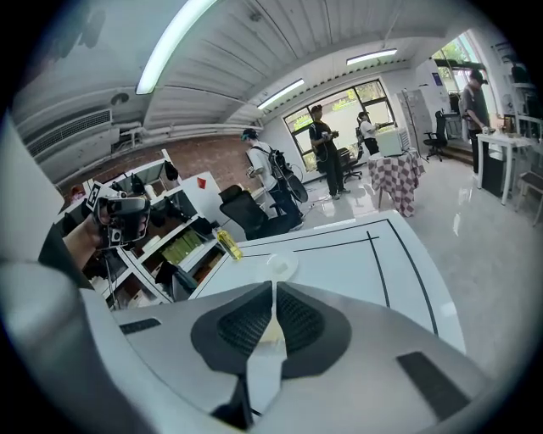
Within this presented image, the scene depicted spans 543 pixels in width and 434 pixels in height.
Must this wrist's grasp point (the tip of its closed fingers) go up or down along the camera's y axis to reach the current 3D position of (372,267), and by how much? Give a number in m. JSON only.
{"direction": "down", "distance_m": 0.064}

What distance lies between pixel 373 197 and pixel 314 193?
1.758 metres

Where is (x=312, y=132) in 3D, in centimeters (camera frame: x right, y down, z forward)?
(81.9, -178.6, 228.8)

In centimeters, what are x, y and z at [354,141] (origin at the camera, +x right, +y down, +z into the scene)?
(287.6, -277.6, 369.2)

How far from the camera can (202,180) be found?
5.967 ft

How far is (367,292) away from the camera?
0.217 metres

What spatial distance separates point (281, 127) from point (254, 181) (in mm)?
2379

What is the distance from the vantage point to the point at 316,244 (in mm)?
436

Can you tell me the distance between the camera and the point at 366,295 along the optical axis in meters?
0.215

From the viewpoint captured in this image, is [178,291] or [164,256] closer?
[178,291]

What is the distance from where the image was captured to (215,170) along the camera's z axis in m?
2.828

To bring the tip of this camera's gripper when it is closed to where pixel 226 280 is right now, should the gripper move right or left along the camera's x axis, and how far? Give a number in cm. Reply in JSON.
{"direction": "left", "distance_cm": 18.2}

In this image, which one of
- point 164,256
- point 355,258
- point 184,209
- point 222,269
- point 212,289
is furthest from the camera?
point 184,209

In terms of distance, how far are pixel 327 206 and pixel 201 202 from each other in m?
2.322

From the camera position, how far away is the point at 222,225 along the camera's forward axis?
202.3 cm

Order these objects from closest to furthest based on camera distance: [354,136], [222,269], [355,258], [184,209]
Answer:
[355,258] < [222,269] < [184,209] < [354,136]

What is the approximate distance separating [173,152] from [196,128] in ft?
2.230

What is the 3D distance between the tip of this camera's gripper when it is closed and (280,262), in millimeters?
344

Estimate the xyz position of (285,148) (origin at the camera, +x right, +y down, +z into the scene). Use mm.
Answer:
(487, -2695, 4523)

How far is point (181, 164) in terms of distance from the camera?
6.992ft

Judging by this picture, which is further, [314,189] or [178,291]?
[314,189]

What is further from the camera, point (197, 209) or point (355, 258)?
point (197, 209)

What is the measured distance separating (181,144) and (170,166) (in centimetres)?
140.7

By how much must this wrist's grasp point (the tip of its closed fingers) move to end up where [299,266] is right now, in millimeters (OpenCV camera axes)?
(92, 94, 279)

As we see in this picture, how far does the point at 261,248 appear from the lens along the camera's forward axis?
57.9cm

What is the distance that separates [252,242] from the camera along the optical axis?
677 millimetres

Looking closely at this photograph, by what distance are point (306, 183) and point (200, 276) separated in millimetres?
4679
